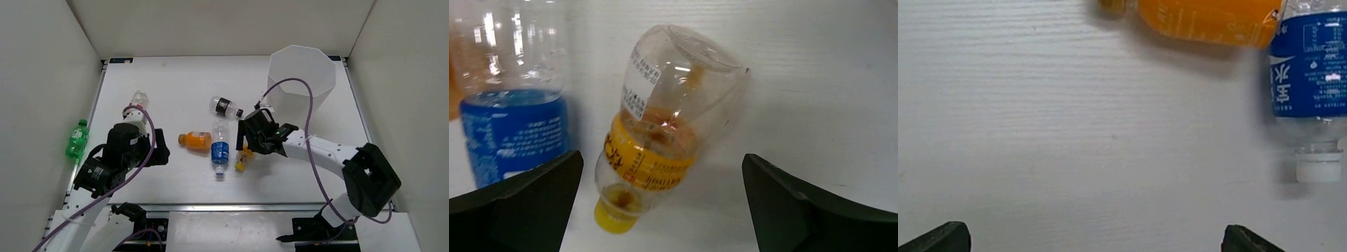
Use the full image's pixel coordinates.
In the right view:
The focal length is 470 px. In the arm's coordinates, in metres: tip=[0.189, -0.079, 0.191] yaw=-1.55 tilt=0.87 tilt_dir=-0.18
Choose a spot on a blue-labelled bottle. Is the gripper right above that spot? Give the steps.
Blue-labelled bottle: at (1320, 71)
Spot straight below the gripper: (1044, 196)
Error right in the picture ≈ 0.176 m
Error up in the picture ≈ 0.083 m
Picture right, in the arm's axes = (cos(yaw), sin(yaw)) = (cos(-1.55), sin(-1.55)) = (0.021, -1.000)
Picture up, in the arm's axes = (-sin(yaw), cos(yaw)) = (1.000, 0.021)
Move = error right × picture right + error up × picture up = 0.176 × (0.021, -1.000) + 0.083 × (1.000, 0.021) = (0.087, -0.174) m
Target = tip + move = (0.189, -0.079) + (0.087, -0.174) = (0.276, -0.253) m
Distance to move = √(0.087² + (-0.174)²) = 0.195 m
Lined up (within 0.02 m)? 0.195 ≥ 0.02, so no
